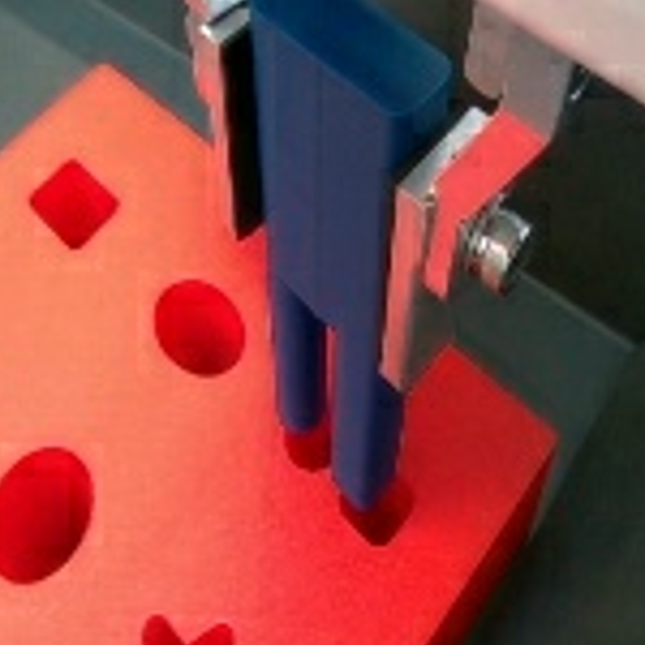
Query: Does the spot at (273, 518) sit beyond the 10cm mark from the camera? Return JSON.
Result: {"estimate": true}
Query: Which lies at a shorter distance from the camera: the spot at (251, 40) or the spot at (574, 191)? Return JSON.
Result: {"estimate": "spot at (251, 40)"}
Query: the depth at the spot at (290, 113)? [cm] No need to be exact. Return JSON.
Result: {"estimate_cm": 12}
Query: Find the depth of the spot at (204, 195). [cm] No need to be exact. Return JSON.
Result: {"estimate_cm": 26}
